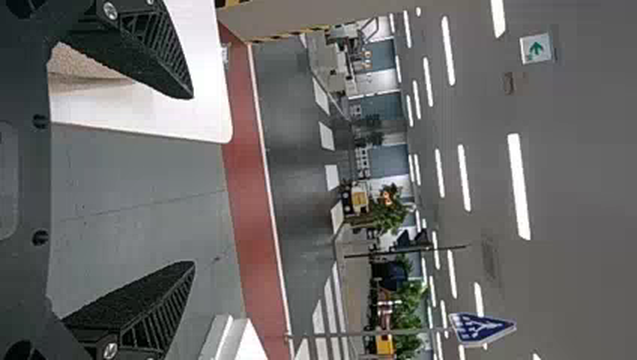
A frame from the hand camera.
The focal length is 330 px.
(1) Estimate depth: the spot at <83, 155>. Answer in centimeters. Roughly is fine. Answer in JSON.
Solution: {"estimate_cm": 119}
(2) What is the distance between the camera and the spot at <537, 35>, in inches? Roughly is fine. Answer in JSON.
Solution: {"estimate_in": 119}
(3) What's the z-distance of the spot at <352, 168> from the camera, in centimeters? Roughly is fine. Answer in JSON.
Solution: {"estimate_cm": 1103}
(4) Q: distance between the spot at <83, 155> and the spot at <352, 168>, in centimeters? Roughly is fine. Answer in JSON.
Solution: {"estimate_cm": 1001}
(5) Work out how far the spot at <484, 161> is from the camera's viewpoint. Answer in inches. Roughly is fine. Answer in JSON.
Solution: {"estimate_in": 197}
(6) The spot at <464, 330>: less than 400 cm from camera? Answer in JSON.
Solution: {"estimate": true}
